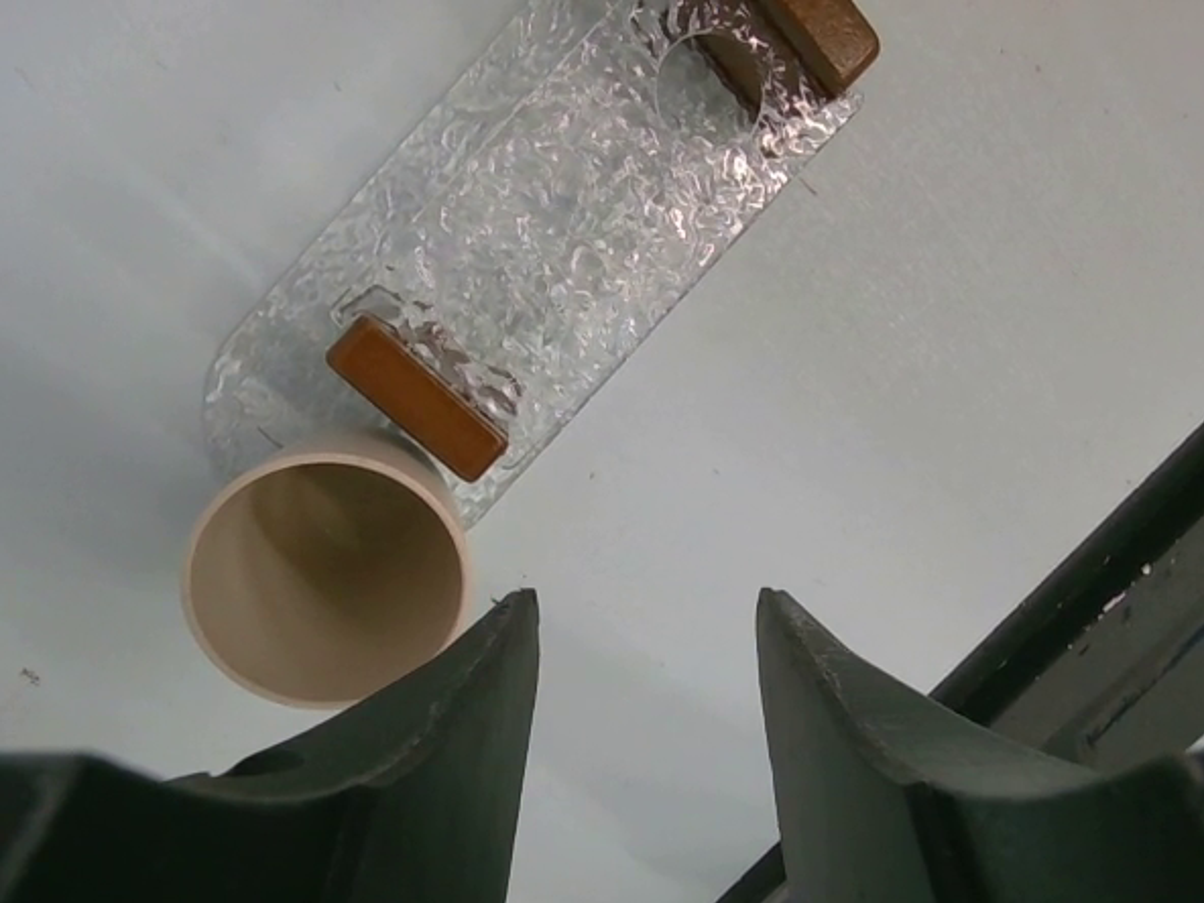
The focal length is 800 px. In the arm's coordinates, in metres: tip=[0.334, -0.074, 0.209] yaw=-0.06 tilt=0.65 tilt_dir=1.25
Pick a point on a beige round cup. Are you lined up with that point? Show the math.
Beige round cup: at (328, 564)
Where the gripper would land if lowered straight down: (565, 420)
Gap right in the picture ≈ -0.094 m
Gap up in the picture ≈ -0.046 m
Picture right, in the arm's axes = (cos(yaw), sin(yaw)) = (cos(-0.06), sin(-0.06)) = (0.998, -0.060)
Picture up, in the arm's axes = (-sin(yaw), cos(yaw)) = (0.060, 0.998)
Move = gap right * picture right + gap up * picture up = -0.094 * (0.998, -0.060) + (-0.046) * (0.060, 0.998) = (-0.097, -0.040) m
Target = tip + move = (0.334, -0.074) + (-0.097, -0.040) = (0.237, -0.114) m
Distance to move = sqrt((-0.097)^2 + (-0.040)^2) = 0.105 m
Lined up (within 0.02 m)? 0.105 >= 0.02, so no
